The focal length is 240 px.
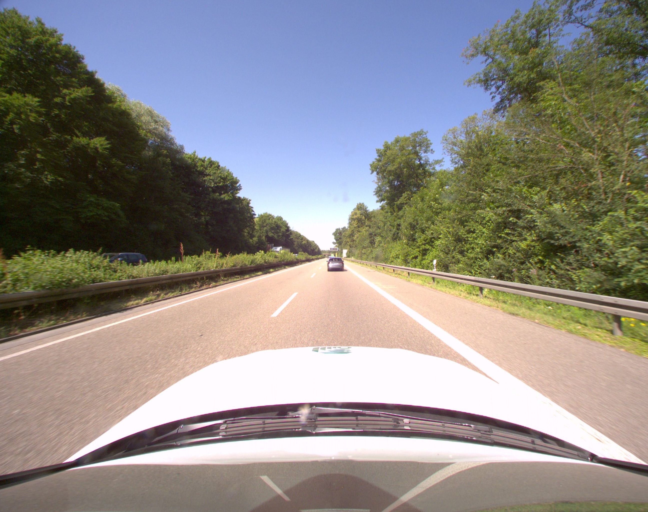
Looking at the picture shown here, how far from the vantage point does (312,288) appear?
37.1ft

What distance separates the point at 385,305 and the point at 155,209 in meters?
32.0

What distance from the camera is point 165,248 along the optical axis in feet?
119

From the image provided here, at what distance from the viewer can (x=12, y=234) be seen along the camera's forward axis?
723 inches

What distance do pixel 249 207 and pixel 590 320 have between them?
251ft

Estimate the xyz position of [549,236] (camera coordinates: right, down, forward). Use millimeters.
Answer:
(7070, -558, 7776)

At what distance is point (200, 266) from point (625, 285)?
15.7 meters

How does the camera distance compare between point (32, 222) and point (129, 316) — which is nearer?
point (129, 316)

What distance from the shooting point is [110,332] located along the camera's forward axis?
4963 mm

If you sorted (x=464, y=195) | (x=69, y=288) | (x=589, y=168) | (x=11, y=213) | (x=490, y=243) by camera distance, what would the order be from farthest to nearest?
(x=11, y=213) → (x=464, y=195) → (x=490, y=243) → (x=589, y=168) → (x=69, y=288)

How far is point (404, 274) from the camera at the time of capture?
60.3 feet

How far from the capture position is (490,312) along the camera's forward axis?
20.6 ft

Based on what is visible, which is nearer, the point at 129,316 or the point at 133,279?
the point at 129,316

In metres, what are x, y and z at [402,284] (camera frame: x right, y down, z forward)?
(3.80, 1.53, 12.38)

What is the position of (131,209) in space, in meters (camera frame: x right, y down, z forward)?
(-25.42, -5.74, 31.21)

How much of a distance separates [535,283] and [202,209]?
5316 centimetres

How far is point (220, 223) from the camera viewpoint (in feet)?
162

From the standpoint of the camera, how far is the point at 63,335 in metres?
4.80

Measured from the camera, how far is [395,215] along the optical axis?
38881 mm

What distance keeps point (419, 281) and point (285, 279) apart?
28.2 feet

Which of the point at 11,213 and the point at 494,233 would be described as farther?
the point at 11,213

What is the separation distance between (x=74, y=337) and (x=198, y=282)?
7705mm

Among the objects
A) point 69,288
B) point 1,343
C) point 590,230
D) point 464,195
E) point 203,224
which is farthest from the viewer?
point 203,224
